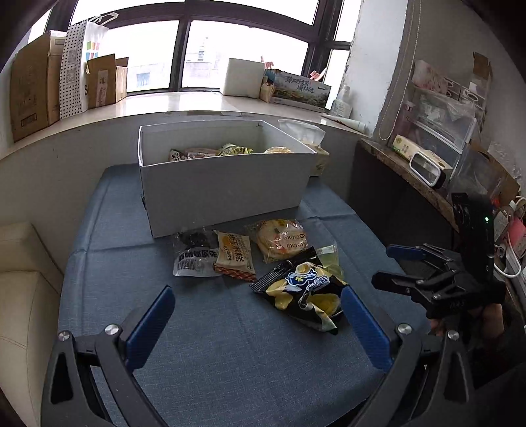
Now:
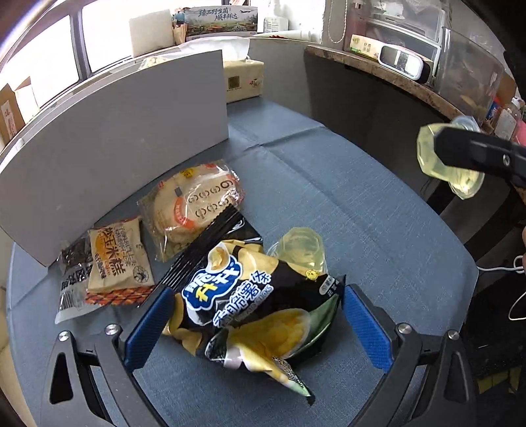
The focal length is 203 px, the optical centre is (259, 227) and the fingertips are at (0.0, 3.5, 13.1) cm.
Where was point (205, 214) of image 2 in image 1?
[291, 247]
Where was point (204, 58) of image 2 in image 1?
[307, 157]
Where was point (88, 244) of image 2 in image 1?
[209, 238]
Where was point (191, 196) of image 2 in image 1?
[285, 236]
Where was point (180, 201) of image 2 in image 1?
[278, 236]
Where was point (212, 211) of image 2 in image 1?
[294, 247]
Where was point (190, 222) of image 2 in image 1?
[284, 249]
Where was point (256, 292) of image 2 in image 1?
[324, 281]
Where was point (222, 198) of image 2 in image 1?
[300, 242]
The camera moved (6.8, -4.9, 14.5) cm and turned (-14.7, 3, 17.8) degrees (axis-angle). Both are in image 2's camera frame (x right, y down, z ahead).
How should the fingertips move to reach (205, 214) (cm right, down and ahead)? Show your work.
In image 1: (291, 247)
Lens distortion: small
With the camera's turn undone = (291, 247) rotated by (14.7, -3, -17.8) degrees = (277, 186)
Disparity in x = 277 − 205 = 72 px
Pixels from centre = 277 − 259 = 18 px
Depth = (focal length × move right − pixels from centre × move ahead) ÷ disparity = (203 × 6.8 − 18 × 14.5) ÷ 72 = (1380.4 − 261) ÷ 72 = 1119.4 ÷ 72 = 15.5 cm
Right of the camera = (x − centre x) × depth ÷ focal length = (205 − 259) × 15.5 ÷ 203 = -4.1 cm
Down from the camera = (y − centre y) × depth ÷ focal length = (214 − 227) × 15.5 ÷ 203 = -1.0 cm
Offset = (right, down, depth) − fingertips = (-4.1, -1.0, 15.5) − (0.0, 3.5, 13.1) = (-4.1, -4.5, 2.4) cm
Is that point where the fingertips would close? no
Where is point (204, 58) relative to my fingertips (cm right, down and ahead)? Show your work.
In image 1: (307, 157)
Lens distortion: too large to triangulate
Depth by eye ≈ 14.3 cm
Right of the camera ≈ -5.5 cm
Down from the camera ≈ -16.8 cm
Offset = (right, down, depth) − fingertips = (-5.5, -16.8, 14.3) − (0.0, 3.5, 13.1) = (-5.5, -20.3, 1.2) cm
Is that point where the fingertips would close? no
